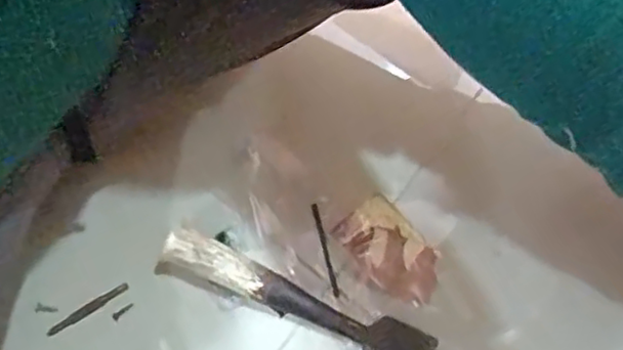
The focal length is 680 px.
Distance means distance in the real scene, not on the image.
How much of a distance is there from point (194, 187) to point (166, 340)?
116mm

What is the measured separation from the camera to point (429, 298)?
0.50 meters

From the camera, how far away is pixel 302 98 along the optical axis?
551 mm

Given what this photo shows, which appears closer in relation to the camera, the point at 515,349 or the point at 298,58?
the point at 515,349

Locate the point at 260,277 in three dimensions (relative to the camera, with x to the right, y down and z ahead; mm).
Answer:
(-36, 73, 483)

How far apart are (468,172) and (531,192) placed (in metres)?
0.05

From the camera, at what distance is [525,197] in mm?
552

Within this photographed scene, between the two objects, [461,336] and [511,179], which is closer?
[461,336]

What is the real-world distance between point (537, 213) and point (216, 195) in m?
0.26

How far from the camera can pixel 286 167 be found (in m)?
0.53

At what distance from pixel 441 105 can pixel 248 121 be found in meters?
0.17

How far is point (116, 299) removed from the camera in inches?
19.69

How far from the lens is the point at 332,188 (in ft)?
1.74

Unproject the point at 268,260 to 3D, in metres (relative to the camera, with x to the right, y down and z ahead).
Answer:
(-0.032, 0.065, 0.515)

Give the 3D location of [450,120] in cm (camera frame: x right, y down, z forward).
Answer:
(11.9, -4.7, 58.2)

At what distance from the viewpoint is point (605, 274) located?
51.0 cm

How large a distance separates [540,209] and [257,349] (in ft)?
0.82

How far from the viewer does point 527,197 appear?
551mm

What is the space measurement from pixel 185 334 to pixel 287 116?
185 millimetres

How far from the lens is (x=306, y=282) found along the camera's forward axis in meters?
0.51
